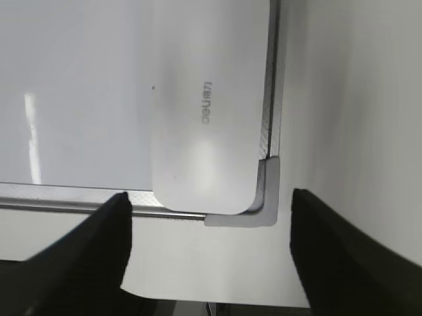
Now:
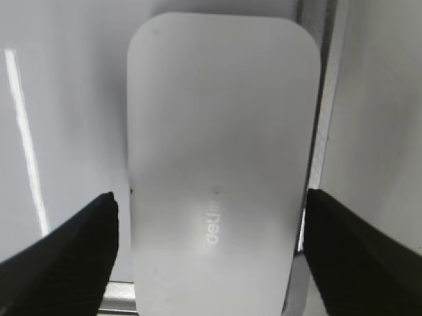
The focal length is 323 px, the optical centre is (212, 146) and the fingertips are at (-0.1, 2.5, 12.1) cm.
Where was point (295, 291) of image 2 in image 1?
[270, 189]
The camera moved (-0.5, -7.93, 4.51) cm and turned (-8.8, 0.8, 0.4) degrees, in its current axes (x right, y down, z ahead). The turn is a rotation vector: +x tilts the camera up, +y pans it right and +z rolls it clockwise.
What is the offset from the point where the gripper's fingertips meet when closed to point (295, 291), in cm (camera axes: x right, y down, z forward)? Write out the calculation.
In image 1: (270, 189)
Lens distortion: small
Corrected for the turn = (270, 189) rotated by (8.8, -0.8, -0.4) degrees = (265, 139)
Parallax in y = 139 − 291 = -152 px
Pixels from centre = 139 − 146 = -7 px
Depth = (focal length × move down − pixels from centre × move ahead) / parallax = (323 × (-7.93) − (-7) × 4.51) / (-152) = (-2561.39 − (-31.57)) / (-152) = -2529.82 / (-152) = 16.6 cm
Right of the camera = (x − centre x) × depth / focal length = (295 − 212) × 16.6 / 323 = 4.3 cm
Down from the camera = (y − centre y) × depth / focal length = (291 − 146) × 16.6 / 323 = 7.5 cm
From the fingertips = (right, down, depth) − fingertips = (4.3, 7.5, 16.6) − (-0.1, 2.5, 12.1) = (4.4, 5.0, 4.5) cm
Between the fingers? no
